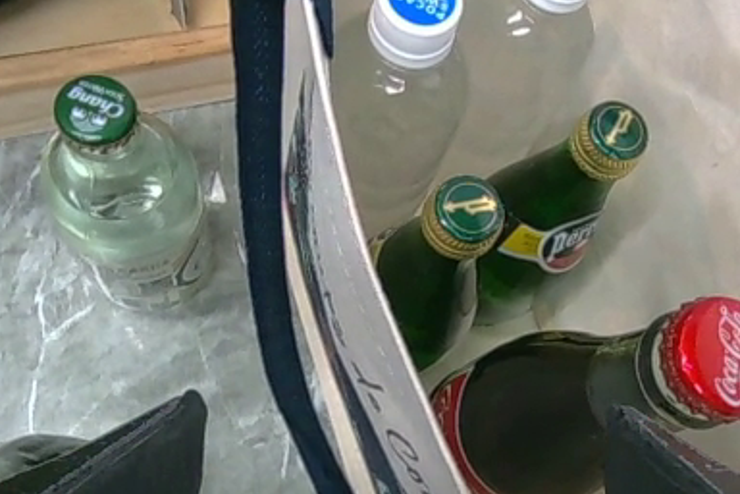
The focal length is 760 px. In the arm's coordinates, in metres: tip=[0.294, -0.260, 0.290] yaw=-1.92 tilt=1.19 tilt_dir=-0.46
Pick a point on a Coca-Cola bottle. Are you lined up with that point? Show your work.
Coca-Cola bottle: pixel (523, 411)
Where the gripper would land, going straight down: (318, 483)
Gap right in the picture ≈ 0.053 m
Gap up in the picture ≈ 0.017 m
Picture right, in the arm's axes = (cos(yaw), sin(yaw)) = (cos(-1.92), sin(-1.92)) = (-0.342, -0.940)
Picture up, in the arm's axes = (-sin(yaw), cos(yaw)) = (0.940, -0.342)
Move = gap right × picture right + gap up × picture up = 0.053 × (-0.342, -0.940) + 0.017 × (0.940, -0.342) = (-0.002, -0.056) m
Target = tip + move = (0.294, -0.260) + (-0.002, -0.056) = (0.292, -0.316) m
Length of the move = √((-0.002)² + (-0.056)²) = 0.056 m
Lined up (within 0.02 m)? 0.056 ≥ 0.02, so no
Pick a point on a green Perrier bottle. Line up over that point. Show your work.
Green Perrier bottle: pixel (554, 190)
Where the gripper would land, going straight down: (318, 483)
Gap right in the picture ≈ 0.089 m
Gap up in the picture ≈ 0.123 m
Picture right, in the arm's axes = (cos(yaw), sin(yaw)) = (cos(-1.92), sin(-1.92)) = (-0.342, -0.940)
Picture up, in the arm's axes = (-sin(yaw), cos(yaw)) = (0.940, -0.342)
Move = gap right × picture right + gap up × picture up = 0.089 × (-0.342, -0.940) + 0.123 × (0.940, -0.342) = (0.085, -0.126) m
Target = tip + move = (0.294, -0.260) + (0.085, -0.126) = (0.379, -0.386) m
Length of the move = √(0.085² + (-0.126)²) = 0.152 m
Already lined up (within 0.02 m)? 0.152 ≥ 0.02, so no
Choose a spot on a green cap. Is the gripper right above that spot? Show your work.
Green cap: pixel (95, 107)
Where the gripper would land, going straight down: (318, 483)
Gap right in the picture ≈ -0.088 m
Gap up in the picture ≈ 0.122 m
Picture right, in the arm's axes = (cos(yaw), sin(yaw)) = (cos(-1.92), sin(-1.92)) = (-0.342, -0.940)
Picture up, in the arm's axes = (-sin(yaw), cos(yaw)) = (0.940, -0.342)
Move = gap right × picture right + gap up × picture up = -0.088 × (-0.342, -0.940) + 0.122 × (0.940, -0.342) = (0.145, 0.041) m
Target = tip + move = (0.294, -0.260) + (0.145, 0.041) = (0.439, -0.219) m
Length of the move = √(0.145² + 0.041²) = 0.151 m
Lined up (within 0.02 m)? 0.151 ≥ 0.02, so no
